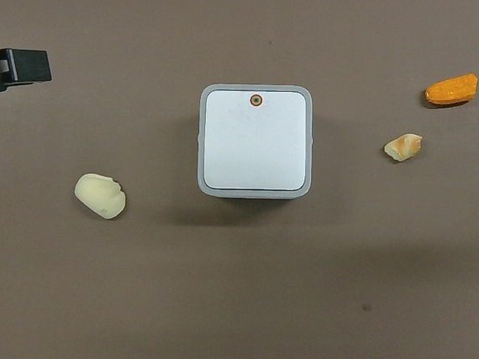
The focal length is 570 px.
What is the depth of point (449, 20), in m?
0.914
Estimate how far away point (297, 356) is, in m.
0.842
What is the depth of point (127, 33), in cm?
90.2
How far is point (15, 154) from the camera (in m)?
0.871
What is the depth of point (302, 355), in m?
0.843
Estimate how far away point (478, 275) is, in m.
0.857
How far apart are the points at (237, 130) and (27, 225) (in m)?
0.363
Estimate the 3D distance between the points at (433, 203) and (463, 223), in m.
0.055
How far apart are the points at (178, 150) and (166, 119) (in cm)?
5.2
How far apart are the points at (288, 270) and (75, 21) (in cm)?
51.4
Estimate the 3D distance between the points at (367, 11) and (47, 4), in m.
0.512
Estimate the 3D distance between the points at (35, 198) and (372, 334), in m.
0.549
